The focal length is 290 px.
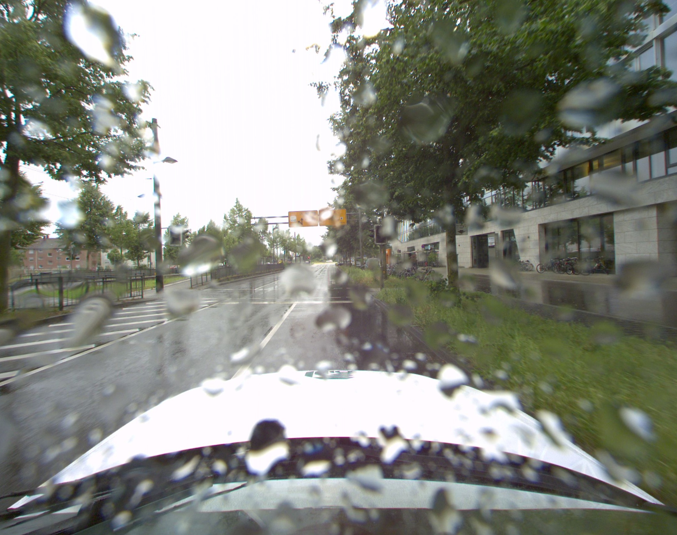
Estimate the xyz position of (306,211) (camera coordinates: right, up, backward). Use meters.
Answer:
(-3.65, 6.13, -31.77)

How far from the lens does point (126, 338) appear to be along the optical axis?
5772mm

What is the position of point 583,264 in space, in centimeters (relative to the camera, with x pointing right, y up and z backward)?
(1460, 17, -1826)

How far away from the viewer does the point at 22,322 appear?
6.66 meters

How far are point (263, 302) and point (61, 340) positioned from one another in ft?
19.1

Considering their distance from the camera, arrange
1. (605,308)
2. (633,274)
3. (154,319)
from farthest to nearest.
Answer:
(633,274) > (605,308) > (154,319)

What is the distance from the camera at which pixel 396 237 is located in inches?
2828

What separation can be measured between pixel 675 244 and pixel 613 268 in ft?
9.64

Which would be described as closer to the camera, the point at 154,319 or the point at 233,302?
the point at 154,319

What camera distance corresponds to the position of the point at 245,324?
7.05 meters

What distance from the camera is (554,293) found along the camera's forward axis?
2303 centimetres

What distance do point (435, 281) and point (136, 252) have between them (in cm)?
5193

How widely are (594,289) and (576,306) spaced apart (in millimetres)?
4557

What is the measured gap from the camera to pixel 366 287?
51.4ft

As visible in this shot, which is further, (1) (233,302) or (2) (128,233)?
(2) (128,233)

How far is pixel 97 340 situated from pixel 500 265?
29780 millimetres

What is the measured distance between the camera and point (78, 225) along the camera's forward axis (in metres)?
33.3

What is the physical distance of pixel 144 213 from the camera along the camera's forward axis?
46.4 metres

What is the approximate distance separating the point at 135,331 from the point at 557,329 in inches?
319

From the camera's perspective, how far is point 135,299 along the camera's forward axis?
1170 cm

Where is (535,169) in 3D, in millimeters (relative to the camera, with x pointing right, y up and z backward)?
(4136, 2058, -6319)

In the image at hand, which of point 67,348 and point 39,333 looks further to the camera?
point 39,333

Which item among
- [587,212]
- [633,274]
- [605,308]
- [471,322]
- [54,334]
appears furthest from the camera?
[587,212]
